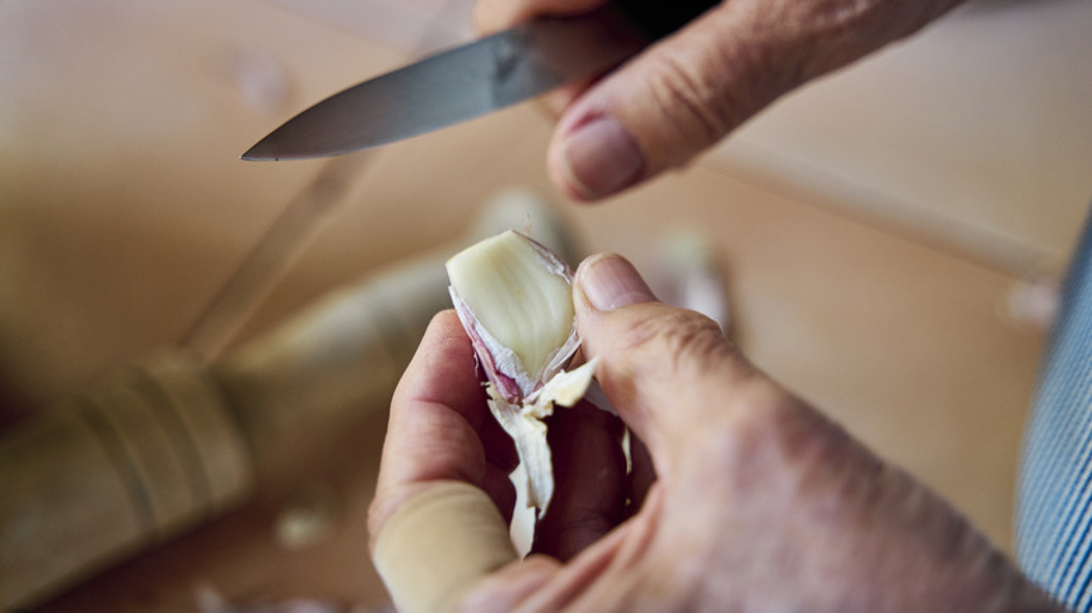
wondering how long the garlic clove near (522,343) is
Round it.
5 centimetres
